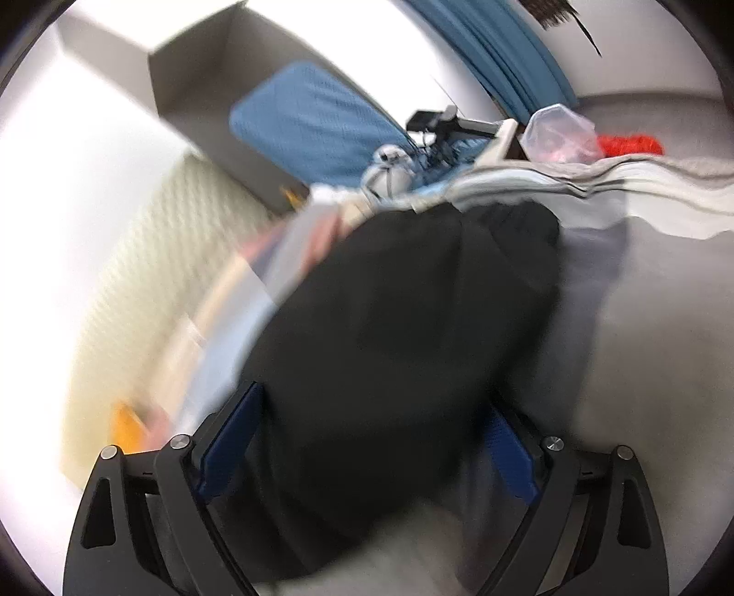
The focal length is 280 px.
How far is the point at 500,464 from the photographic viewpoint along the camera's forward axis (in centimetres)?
6.9

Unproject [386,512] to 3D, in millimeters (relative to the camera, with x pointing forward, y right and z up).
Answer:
(77, 8, -71)

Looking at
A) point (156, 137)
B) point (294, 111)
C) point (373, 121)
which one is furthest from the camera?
point (156, 137)

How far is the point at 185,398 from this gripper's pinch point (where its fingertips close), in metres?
0.45

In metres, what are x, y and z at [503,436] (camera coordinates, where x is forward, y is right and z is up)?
(0.070, 0.042, -0.039)

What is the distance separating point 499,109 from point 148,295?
71.74 inches

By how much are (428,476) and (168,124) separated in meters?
1.36

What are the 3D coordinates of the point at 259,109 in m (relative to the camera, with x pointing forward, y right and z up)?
(0.599, -0.283, 0.541)

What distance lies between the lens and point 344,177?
721 mm

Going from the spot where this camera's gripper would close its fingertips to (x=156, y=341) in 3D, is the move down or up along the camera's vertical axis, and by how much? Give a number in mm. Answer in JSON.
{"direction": "down", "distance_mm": 103}

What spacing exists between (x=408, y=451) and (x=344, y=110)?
893 mm

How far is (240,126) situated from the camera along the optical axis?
23.02 inches

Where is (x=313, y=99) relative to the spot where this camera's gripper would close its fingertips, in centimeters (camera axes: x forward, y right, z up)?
(52.7, -14.6, 64.2)

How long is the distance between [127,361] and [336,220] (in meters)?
1.12

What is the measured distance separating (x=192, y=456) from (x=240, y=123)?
2.606 feet

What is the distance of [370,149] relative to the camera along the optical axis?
0.75 meters

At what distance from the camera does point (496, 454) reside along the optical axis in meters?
0.07

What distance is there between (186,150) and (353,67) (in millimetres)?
721

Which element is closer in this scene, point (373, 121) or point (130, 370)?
point (373, 121)

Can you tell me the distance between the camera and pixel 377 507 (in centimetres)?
7.8

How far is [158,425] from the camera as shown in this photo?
54.2 cm

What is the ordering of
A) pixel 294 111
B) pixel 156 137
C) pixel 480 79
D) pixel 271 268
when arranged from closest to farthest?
pixel 271 268 < pixel 294 111 < pixel 156 137 < pixel 480 79

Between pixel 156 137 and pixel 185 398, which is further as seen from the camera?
pixel 156 137

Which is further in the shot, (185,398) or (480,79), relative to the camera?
(480,79)

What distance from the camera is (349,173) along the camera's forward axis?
0.73m

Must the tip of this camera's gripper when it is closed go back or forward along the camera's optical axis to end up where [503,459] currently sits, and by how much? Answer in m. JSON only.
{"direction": "back", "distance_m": 0.062}

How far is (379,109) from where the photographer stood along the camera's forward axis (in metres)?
0.75
